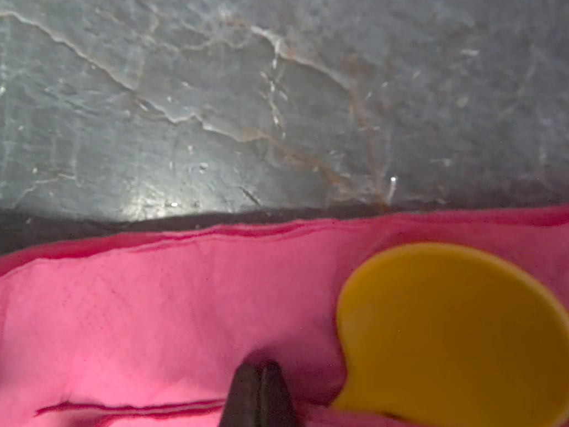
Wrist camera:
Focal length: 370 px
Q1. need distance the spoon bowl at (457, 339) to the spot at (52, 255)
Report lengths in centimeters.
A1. 9.2 cm

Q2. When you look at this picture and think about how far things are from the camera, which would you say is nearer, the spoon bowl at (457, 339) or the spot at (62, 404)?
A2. the spoon bowl at (457, 339)

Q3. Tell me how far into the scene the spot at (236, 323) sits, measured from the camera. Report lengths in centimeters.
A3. 9.2 cm

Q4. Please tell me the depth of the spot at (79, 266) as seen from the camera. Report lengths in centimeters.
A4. 8.9 cm

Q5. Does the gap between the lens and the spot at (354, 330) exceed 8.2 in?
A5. no

